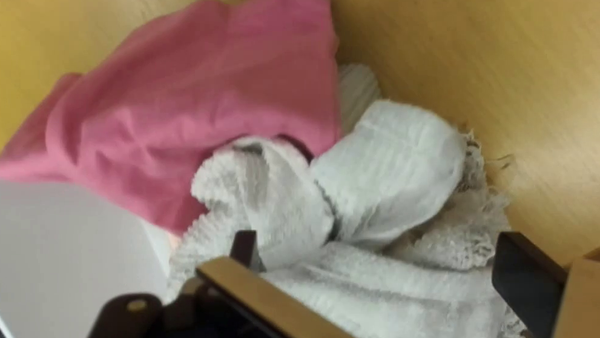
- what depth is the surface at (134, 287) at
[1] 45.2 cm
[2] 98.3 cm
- 1
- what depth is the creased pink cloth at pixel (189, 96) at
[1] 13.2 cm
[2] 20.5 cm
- 2
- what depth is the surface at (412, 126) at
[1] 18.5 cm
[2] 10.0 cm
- 1
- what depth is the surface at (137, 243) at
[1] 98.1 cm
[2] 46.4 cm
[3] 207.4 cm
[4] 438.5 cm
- 2
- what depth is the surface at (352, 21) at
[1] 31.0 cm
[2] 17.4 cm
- 1
